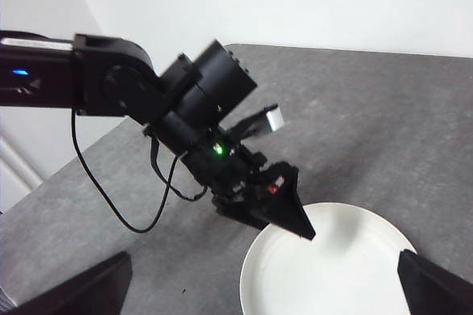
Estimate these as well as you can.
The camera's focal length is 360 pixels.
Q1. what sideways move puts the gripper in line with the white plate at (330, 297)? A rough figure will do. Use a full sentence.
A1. To be in line with the white plate at (330, 297), the fingertips should slide 7 cm to the right.

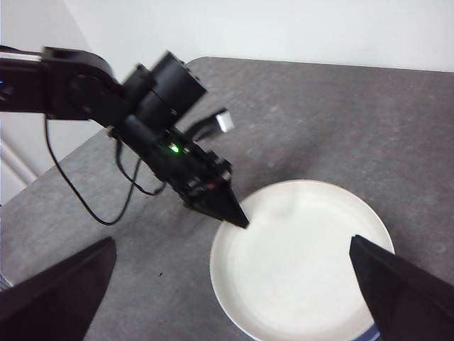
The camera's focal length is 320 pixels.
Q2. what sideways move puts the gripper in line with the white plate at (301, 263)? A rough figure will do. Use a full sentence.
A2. To be in line with the white plate at (301, 263), the fingertips should slide 9 cm to the right.

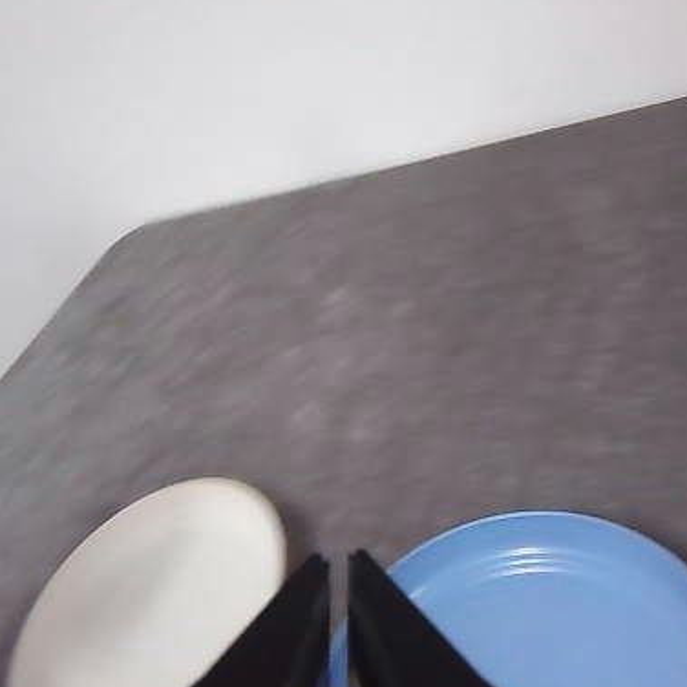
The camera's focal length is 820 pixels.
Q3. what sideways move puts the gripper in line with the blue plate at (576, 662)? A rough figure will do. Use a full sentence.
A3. To be in line with the blue plate at (576, 662), the fingertips should slide 11 cm to the right.

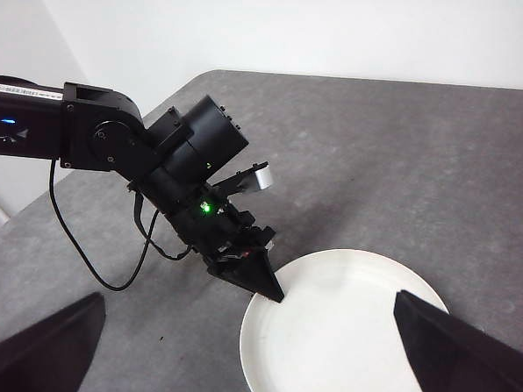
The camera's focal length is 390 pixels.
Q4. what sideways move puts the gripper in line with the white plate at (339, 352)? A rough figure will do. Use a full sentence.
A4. To be in line with the white plate at (339, 352), the fingertips should slide 9 cm to the right.

